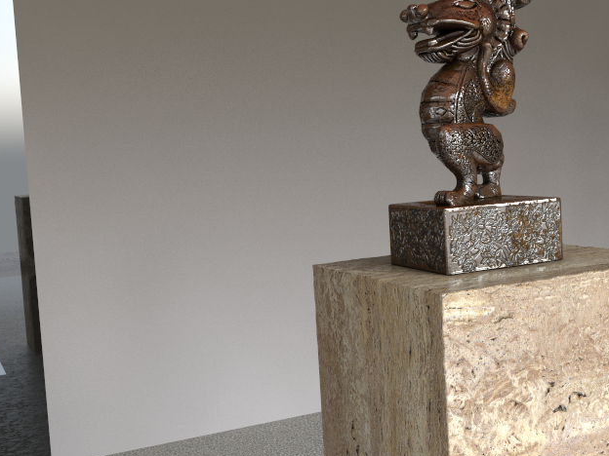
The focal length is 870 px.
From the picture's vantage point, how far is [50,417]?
2423mm

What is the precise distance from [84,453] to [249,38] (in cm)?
129

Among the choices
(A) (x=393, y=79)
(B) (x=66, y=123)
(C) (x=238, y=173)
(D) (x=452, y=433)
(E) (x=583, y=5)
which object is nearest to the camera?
(D) (x=452, y=433)

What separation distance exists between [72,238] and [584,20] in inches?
77.5

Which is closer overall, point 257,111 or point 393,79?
point 257,111

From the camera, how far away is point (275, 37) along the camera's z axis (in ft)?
8.63

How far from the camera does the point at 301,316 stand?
8.92ft

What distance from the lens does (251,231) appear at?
264 centimetres

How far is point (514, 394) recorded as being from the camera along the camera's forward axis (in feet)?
2.81

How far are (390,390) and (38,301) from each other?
1.68 m

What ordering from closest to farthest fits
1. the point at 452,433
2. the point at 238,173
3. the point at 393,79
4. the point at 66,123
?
the point at 452,433 < the point at 66,123 < the point at 238,173 < the point at 393,79

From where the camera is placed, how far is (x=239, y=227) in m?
2.62

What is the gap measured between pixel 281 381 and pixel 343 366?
1.72 meters

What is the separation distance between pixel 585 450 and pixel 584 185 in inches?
95.2

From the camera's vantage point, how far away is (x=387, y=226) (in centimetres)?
283

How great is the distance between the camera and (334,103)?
2.72 metres

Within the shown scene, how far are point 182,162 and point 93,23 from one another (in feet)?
1.49

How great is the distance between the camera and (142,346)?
8.26 feet

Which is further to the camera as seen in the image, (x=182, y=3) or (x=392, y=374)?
(x=182, y=3)

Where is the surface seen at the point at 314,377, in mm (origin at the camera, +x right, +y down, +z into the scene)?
(33, 475, 2754)

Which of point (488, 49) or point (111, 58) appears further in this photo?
point (111, 58)

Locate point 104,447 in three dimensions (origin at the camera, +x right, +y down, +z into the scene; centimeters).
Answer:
(-57, 63, 249)

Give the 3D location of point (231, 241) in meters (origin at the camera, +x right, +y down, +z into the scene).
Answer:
(-0.22, 0.04, 2.61)
